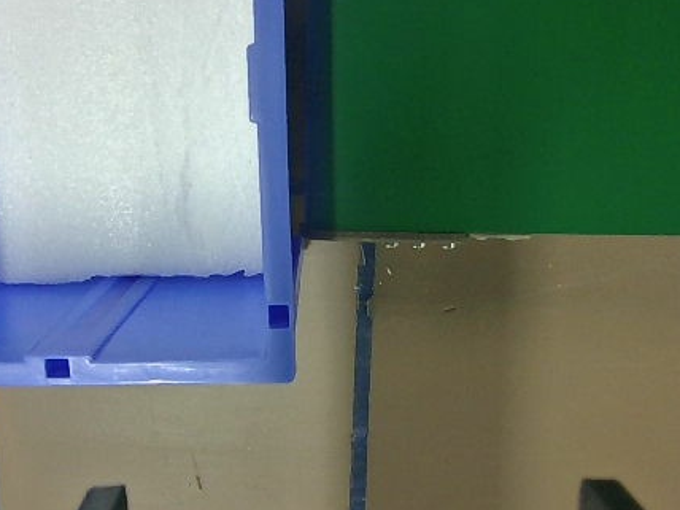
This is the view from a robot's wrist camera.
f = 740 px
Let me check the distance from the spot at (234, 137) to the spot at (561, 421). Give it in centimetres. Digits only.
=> 26.7
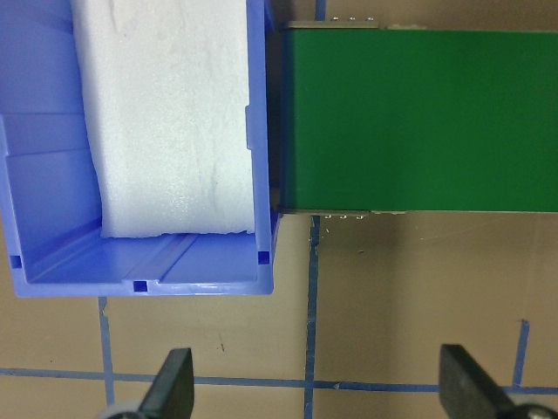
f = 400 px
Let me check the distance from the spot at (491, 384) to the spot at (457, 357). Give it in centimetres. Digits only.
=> 1.6
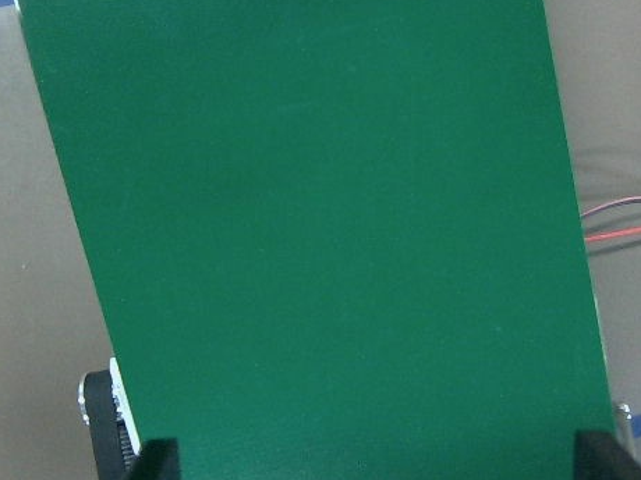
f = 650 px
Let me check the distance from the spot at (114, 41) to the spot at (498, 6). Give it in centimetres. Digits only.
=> 11.1
